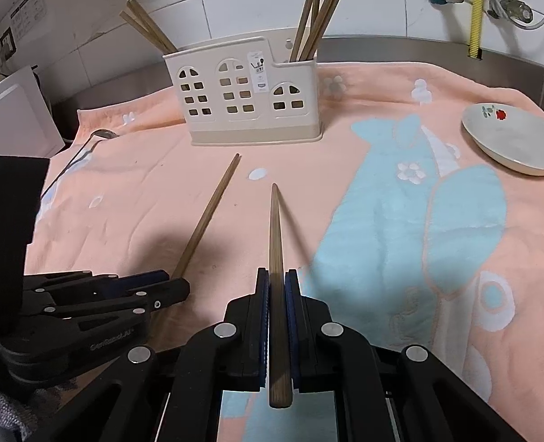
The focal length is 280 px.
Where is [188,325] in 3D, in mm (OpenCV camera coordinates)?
(-62, 78, 189)

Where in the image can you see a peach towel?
(363,118)

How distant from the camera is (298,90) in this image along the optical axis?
11.83 inches

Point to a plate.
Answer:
[515, 142]

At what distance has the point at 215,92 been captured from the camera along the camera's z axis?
0.318m

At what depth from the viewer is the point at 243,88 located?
12.04 inches

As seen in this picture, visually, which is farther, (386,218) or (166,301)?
(386,218)

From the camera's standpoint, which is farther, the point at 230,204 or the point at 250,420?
the point at 230,204

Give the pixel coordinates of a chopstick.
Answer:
(274, 225)

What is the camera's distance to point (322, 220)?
0.807 ft

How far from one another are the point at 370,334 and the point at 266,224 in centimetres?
13.4

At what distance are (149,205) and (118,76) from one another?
0.375m

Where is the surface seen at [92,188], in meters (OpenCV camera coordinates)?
(-0.274, -0.047, 0.355)

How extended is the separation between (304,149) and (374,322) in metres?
0.231

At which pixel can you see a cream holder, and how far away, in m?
(248,96), 0.314 m

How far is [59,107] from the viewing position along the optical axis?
507 millimetres

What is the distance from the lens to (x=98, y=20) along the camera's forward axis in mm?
369

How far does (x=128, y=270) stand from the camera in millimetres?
236

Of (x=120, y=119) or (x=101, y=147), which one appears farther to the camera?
(x=120, y=119)

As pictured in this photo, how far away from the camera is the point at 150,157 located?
0.389m
